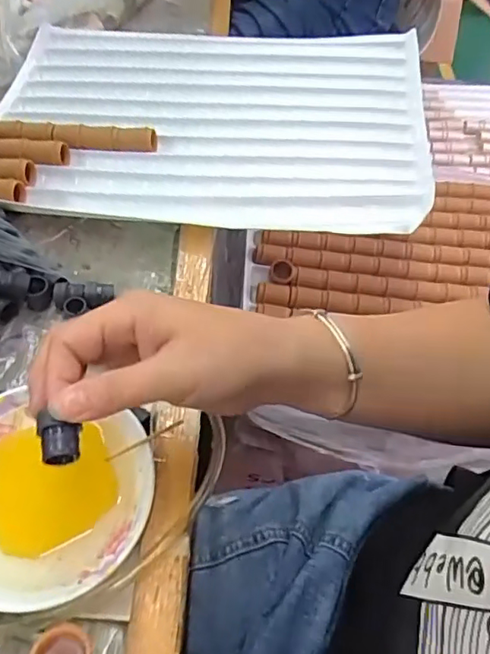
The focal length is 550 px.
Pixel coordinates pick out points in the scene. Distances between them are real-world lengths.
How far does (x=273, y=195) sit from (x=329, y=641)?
1.105ft

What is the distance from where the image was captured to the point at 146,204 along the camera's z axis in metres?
0.484

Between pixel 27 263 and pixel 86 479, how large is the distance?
0.595 feet

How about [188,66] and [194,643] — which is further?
[188,66]

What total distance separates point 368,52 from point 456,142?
0.368 metres

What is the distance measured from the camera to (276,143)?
1.752 feet

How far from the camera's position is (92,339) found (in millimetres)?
268

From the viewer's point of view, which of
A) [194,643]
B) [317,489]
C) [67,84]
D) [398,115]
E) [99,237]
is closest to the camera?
[194,643]

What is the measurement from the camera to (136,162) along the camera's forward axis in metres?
0.519

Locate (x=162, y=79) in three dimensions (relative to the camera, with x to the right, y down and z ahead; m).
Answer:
(-0.092, -0.276, 0.597)

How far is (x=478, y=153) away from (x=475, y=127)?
6.5cm

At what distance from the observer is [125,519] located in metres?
0.337

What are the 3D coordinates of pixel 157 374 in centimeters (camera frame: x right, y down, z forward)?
(-4.0, 2.1, 25.2)

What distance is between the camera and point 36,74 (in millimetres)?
618

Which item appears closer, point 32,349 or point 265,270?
point 32,349

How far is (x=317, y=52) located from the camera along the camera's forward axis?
616 millimetres

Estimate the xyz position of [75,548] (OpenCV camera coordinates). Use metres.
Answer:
(-0.100, 0.129, 0.330)

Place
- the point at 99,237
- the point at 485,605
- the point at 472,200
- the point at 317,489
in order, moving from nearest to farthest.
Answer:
the point at 485,605 → the point at 317,489 → the point at 99,237 → the point at 472,200

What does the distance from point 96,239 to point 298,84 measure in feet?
0.916

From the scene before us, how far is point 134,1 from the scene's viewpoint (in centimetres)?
74.7

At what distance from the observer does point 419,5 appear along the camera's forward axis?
50.01 inches

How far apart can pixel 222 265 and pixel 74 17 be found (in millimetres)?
365

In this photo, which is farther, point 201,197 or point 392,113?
point 392,113
